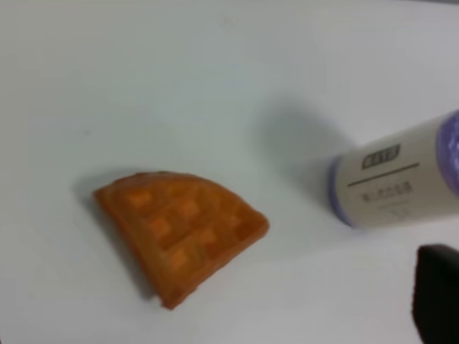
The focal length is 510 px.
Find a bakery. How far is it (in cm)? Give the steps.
Location: (182, 234)
Opposite edges: (157, 172), (218, 269)
Apparent span = sqrt((218 - 157)**2 + (269 - 172)**2) = 115 px
Actual span ~ 6.9 cm
Depth = focal length * actual span / apparent span = 510 * 6.9 / 115 = 30.6 cm
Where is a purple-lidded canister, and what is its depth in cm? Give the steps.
Location: (392, 177)
Opposite edges: (389, 135), (405, 223)
Apparent span = sqrt((405 - 389)**2 + (223 - 135)**2) = 89 px
Actual span ~ 5.7 cm
Depth = focal length * actual span / apparent span = 510 * 5.7 / 89 = 32.7 cm
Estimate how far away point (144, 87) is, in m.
0.350
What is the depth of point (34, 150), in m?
0.307
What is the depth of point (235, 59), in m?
0.388
